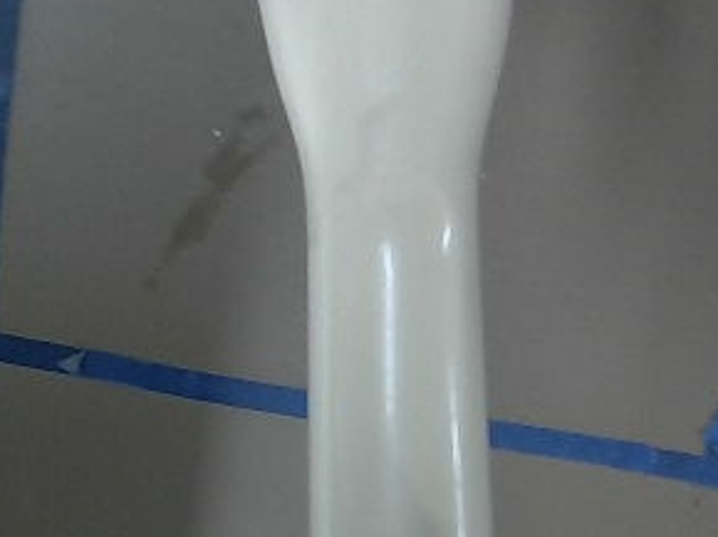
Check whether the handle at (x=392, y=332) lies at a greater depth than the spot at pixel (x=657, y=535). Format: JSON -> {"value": false}
